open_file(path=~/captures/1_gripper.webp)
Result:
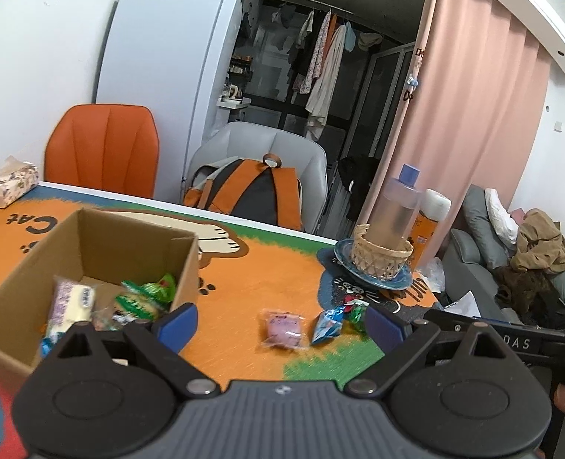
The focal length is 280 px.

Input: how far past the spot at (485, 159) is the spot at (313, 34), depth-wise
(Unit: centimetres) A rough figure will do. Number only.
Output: 41
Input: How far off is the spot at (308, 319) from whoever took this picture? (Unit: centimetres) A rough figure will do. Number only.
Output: 36
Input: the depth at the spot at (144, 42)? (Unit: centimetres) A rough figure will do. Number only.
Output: 84
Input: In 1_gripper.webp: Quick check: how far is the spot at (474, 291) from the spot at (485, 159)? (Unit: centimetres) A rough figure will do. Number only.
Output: 102
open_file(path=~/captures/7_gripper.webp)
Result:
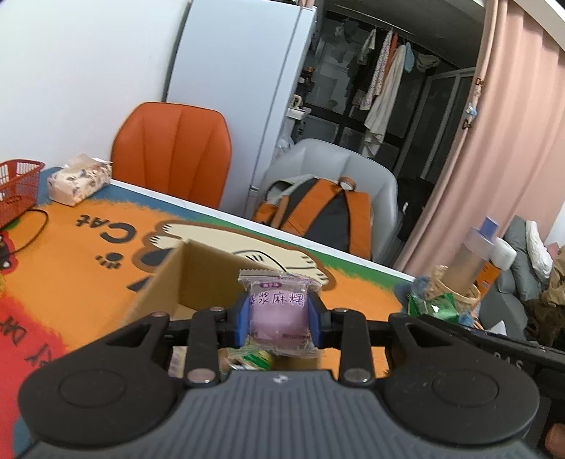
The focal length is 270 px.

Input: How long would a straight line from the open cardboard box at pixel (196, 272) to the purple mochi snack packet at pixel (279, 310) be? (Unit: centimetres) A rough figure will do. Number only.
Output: 18
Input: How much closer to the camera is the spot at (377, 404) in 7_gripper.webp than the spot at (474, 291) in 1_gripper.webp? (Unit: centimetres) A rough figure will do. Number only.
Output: 143
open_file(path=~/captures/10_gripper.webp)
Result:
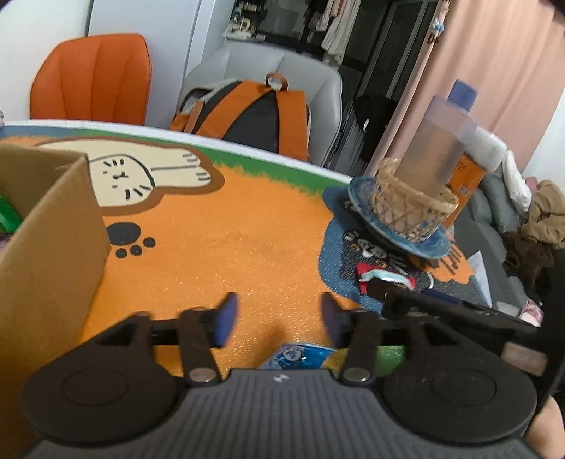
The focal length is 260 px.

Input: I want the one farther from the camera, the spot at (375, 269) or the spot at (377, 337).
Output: spot at (375, 269)
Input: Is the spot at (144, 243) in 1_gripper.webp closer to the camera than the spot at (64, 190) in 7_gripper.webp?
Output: Yes
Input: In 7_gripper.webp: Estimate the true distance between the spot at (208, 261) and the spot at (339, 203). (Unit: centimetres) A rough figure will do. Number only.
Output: 61
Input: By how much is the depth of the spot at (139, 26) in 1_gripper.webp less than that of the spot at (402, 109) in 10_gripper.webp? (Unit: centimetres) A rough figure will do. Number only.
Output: 46
